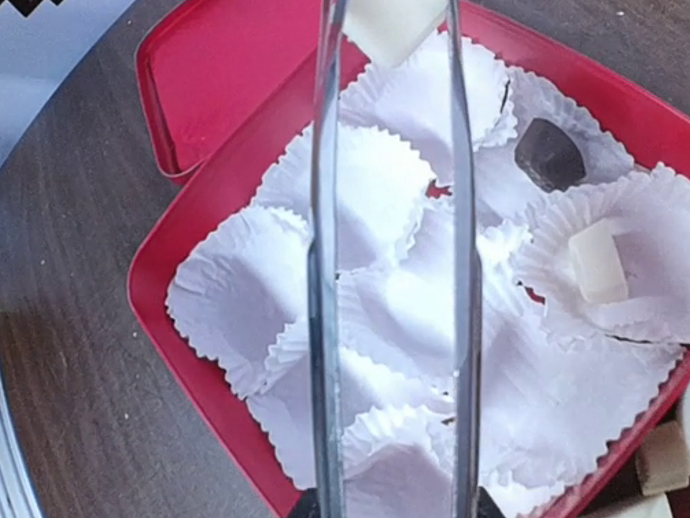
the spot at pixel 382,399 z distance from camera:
16.3 cm.
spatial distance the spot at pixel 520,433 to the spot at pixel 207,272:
15.9 cm.
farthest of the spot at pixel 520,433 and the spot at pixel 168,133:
The spot at pixel 168,133.
